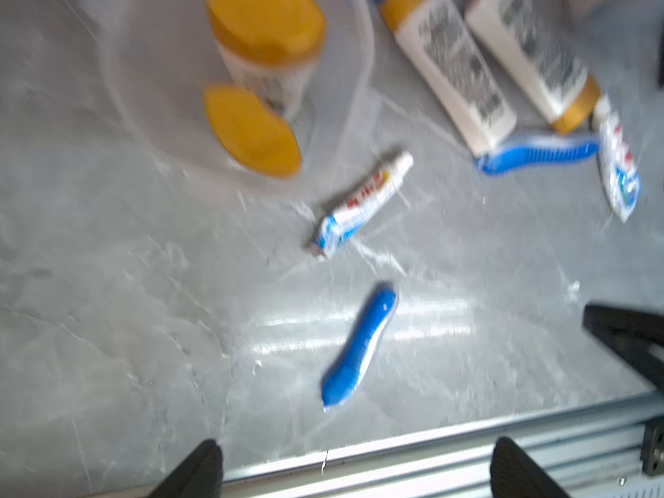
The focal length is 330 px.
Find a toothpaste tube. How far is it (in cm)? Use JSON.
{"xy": [360, 207], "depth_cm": 24.0}
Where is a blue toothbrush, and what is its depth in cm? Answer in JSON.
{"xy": [343, 379], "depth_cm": 27.1}
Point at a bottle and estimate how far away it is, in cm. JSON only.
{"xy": [539, 60], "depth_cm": 23.7}
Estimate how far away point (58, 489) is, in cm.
25.6
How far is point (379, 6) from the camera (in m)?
0.231
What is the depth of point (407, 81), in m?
0.246
